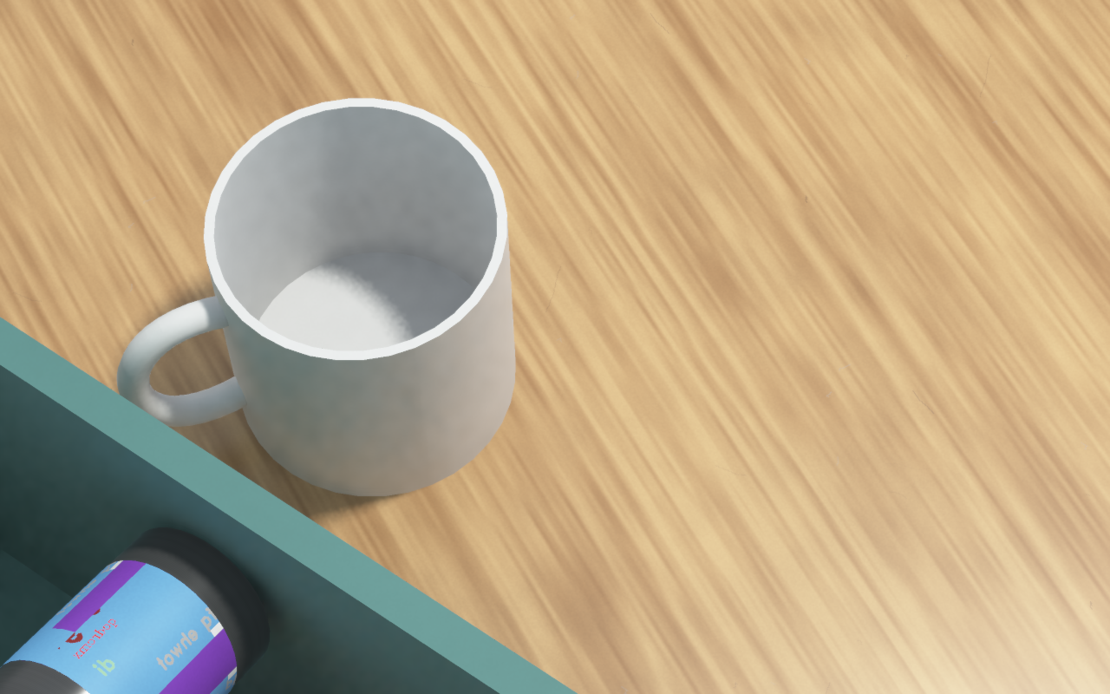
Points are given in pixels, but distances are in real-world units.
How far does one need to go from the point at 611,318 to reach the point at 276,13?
0.169m

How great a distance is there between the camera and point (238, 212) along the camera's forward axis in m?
0.918

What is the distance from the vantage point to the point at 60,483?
837mm

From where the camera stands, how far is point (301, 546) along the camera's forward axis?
757mm

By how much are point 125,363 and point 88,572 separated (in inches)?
2.50

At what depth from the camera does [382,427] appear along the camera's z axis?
0.909m

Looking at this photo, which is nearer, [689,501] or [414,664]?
[414,664]

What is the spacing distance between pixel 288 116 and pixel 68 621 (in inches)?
8.09

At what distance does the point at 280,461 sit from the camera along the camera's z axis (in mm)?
954

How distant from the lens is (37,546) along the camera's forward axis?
909 mm

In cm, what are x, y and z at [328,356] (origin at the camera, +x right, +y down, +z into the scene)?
(-6.6, 0.3, 87.0)

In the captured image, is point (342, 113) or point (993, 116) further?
point (993, 116)

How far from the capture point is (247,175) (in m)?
0.912

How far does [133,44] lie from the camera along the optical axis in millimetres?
1035

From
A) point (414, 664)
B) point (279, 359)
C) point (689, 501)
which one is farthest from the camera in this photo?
point (689, 501)

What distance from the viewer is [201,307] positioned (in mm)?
891

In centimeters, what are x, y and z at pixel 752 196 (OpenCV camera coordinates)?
(6.7, -5.1, 100.2)

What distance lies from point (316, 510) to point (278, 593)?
0.529 feet

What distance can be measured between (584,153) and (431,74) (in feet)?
0.204

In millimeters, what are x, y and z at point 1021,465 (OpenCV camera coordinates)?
(149, 38, 953)

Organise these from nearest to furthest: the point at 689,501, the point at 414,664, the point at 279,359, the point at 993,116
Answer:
the point at 414,664
the point at 279,359
the point at 689,501
the point at 993,116

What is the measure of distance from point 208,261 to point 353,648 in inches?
6.04
